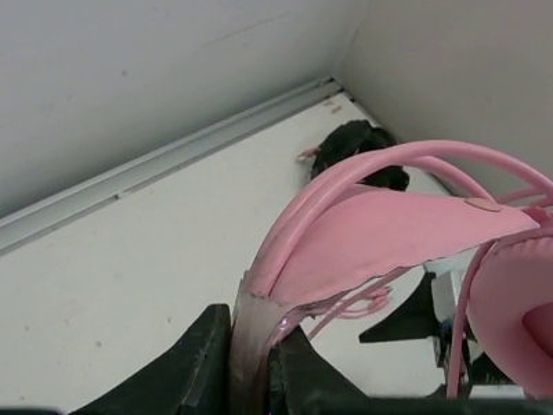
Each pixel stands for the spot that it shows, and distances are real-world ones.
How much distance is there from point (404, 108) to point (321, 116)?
174 mm

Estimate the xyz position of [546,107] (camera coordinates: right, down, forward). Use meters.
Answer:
(0.419, -0.154, 0.855)

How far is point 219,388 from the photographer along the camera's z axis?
3.97 inches

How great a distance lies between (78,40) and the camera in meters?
0.604

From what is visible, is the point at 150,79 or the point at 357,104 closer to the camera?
the point at 150,79

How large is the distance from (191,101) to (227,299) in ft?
1.046

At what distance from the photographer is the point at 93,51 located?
0.631 meters

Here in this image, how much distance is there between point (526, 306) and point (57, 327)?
0.547 meters

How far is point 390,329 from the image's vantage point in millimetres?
568

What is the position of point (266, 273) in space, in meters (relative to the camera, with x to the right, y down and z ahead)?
(-0.002, 0.015, 0.122)

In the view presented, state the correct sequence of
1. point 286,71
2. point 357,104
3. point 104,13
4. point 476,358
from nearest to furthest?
point 476,358 → point 104,13 → point 286,71 → point 357,104

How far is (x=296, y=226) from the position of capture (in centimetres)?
13.2

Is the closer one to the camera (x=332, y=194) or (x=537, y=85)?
(x=332, y=194)

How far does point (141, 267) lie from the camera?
694mm

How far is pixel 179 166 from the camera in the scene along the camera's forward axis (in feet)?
2.711

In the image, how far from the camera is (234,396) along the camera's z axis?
0.109m

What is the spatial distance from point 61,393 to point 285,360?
1.843 feet

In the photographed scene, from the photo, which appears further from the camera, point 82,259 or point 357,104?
point 357,104

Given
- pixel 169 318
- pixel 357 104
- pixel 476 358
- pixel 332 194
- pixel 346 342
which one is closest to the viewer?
pixel 332 194

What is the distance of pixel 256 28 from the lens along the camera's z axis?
82.4 centimetres

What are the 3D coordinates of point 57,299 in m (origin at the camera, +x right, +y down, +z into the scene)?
(-0.263, 0.111, 0.636)

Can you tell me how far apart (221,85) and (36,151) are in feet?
1.012

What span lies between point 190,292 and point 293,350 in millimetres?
610
